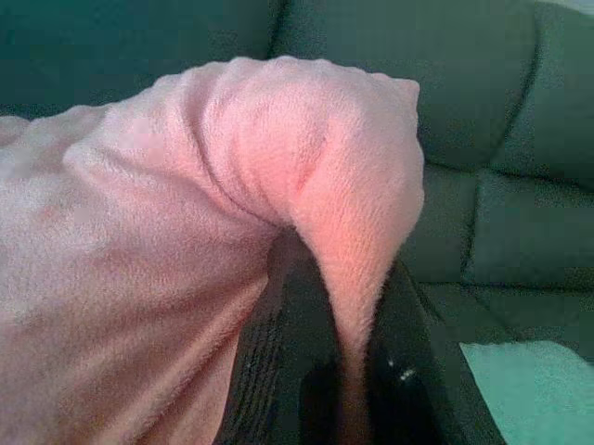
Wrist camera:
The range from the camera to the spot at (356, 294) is 6.4 cm.
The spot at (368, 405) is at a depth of 6.3 cm.
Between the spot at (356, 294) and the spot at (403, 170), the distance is 2.7 cm.
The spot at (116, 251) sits 8.6 cm from the camera.
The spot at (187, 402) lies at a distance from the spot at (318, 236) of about 4.7 cm.
